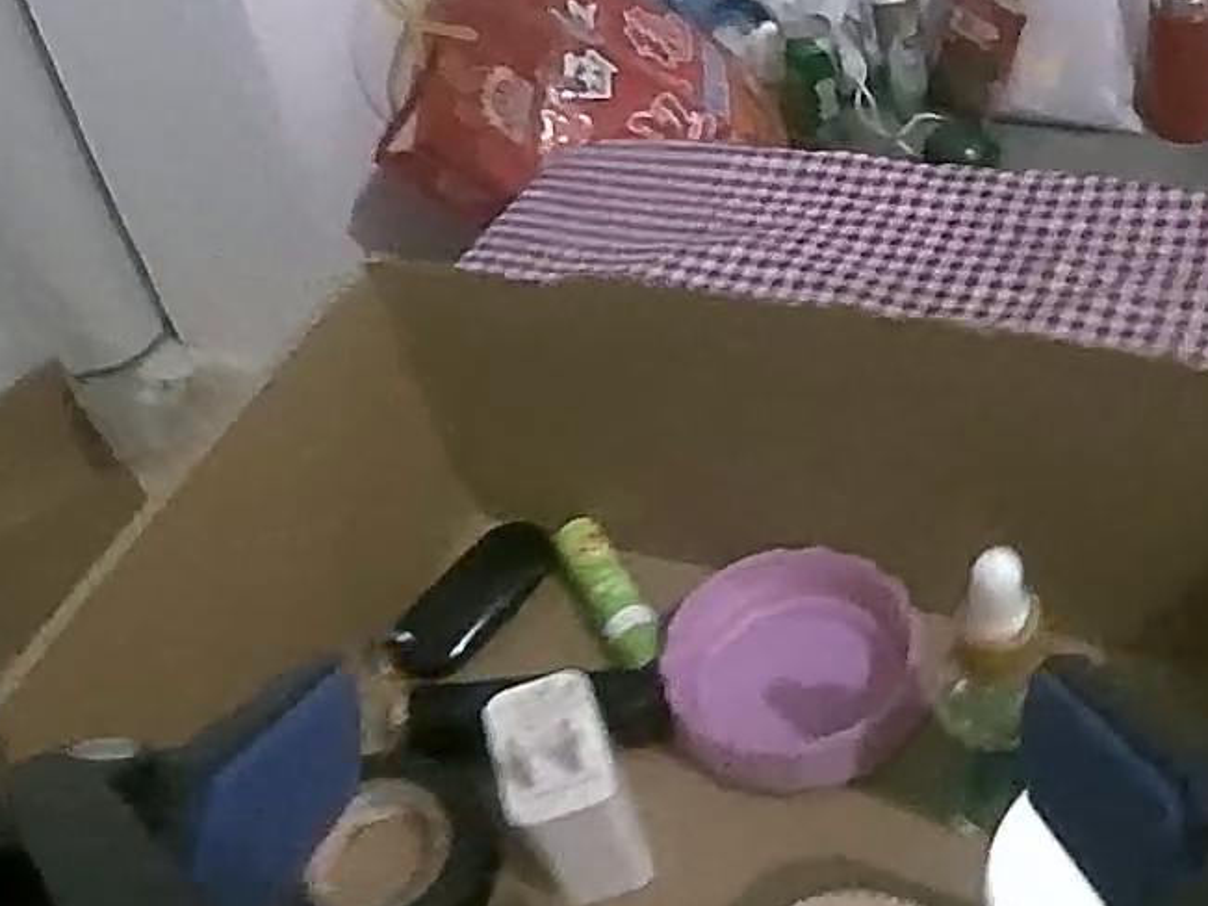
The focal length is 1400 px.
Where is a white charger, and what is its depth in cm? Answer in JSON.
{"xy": [568, 789], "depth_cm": 34.4}
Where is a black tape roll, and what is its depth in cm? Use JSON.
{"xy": [401, 864], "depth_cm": 38.4}
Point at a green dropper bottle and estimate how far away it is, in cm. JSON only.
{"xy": [986, 678], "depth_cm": 32.1}
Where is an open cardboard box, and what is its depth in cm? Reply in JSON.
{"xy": [856, 427], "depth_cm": 38.6}
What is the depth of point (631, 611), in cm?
42.6
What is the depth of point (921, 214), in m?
0.582
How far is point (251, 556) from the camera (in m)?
0.386
